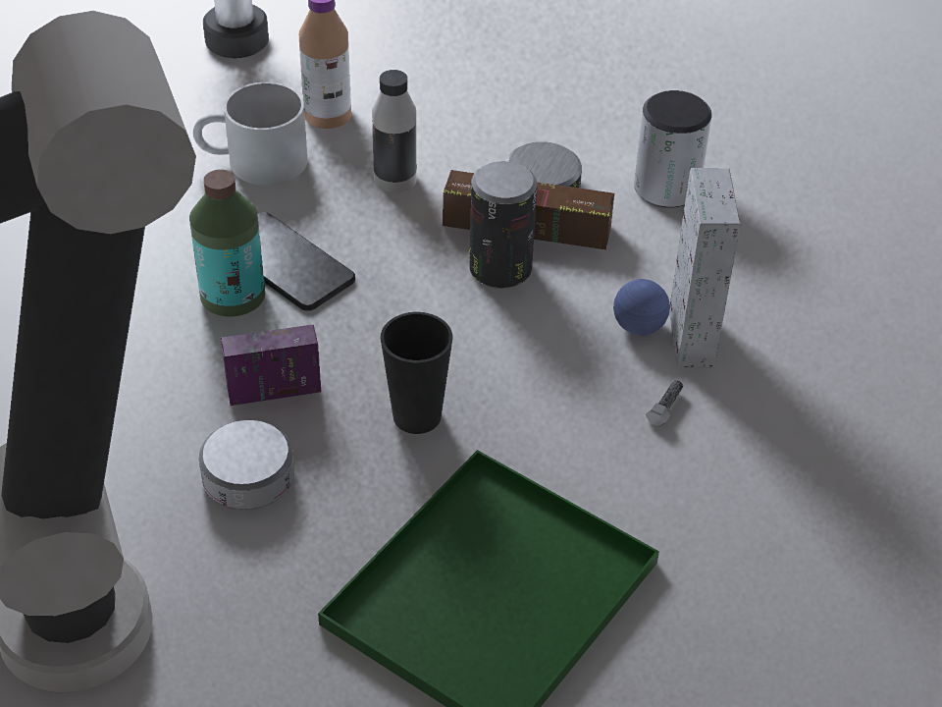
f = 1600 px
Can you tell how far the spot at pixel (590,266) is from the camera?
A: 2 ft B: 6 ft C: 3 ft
B
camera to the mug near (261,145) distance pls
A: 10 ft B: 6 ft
B
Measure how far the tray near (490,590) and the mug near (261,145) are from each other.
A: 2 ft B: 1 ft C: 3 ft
A
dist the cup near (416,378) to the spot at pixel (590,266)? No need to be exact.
1 ft
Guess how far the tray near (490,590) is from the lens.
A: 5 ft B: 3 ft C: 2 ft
A
